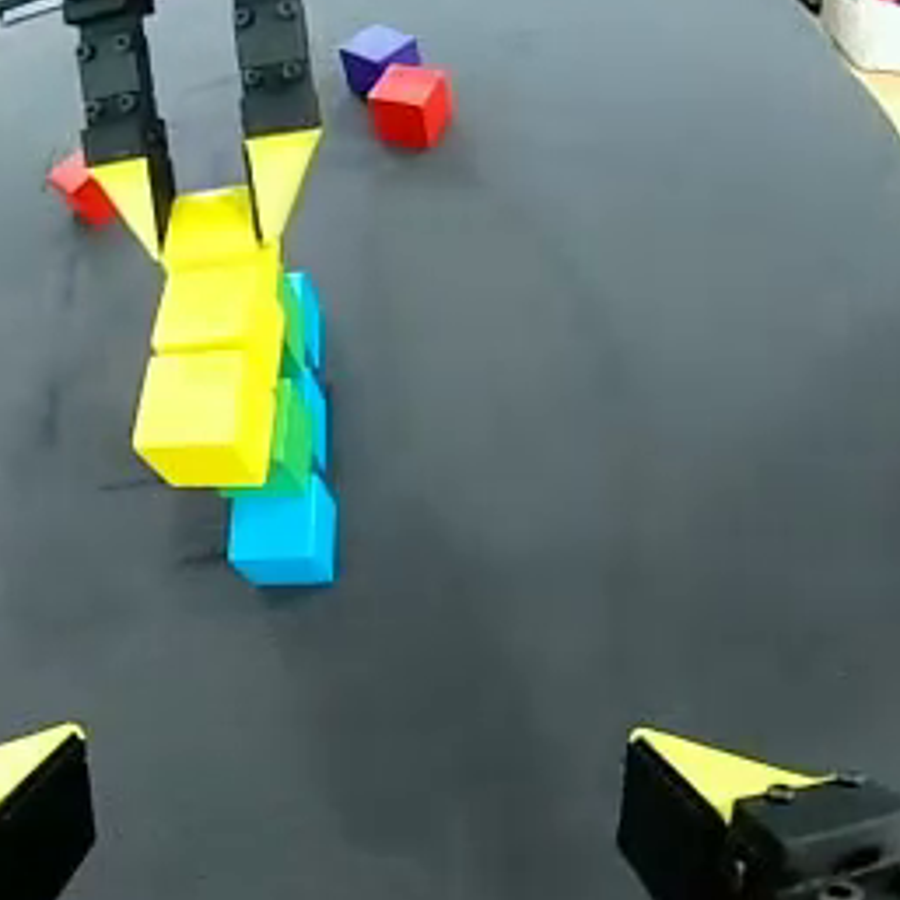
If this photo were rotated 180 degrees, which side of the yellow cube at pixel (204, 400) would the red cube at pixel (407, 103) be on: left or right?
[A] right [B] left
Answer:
B
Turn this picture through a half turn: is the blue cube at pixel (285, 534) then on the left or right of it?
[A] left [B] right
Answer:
B
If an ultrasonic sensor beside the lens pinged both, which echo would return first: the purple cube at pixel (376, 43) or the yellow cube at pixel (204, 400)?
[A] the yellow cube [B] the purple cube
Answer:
A
